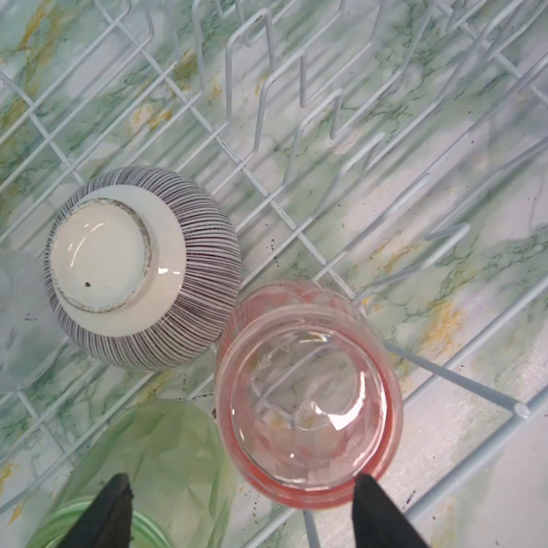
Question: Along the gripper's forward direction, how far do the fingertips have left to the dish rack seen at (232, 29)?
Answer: 0.249 metres

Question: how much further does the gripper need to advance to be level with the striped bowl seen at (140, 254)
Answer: 0.097 metres

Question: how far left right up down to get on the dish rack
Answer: left: 0.001 metres and up: 0.110 metres

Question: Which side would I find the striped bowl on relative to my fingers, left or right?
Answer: left

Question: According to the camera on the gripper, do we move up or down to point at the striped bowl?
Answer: up

